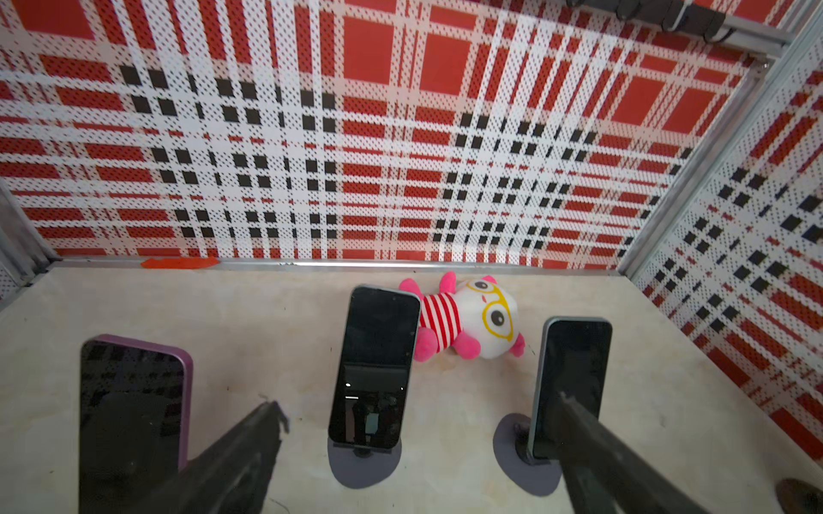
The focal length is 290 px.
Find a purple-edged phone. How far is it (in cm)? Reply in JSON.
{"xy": [135, 375], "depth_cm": 19.5}
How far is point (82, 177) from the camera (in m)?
0.441
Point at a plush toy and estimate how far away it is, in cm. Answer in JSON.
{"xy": [470, 315], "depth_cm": 42.2}
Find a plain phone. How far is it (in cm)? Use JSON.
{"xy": [384, 311], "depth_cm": 28.4}
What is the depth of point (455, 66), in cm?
44.3
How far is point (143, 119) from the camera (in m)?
0.414
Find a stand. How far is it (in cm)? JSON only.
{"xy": [361, 466], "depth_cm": 32.0}
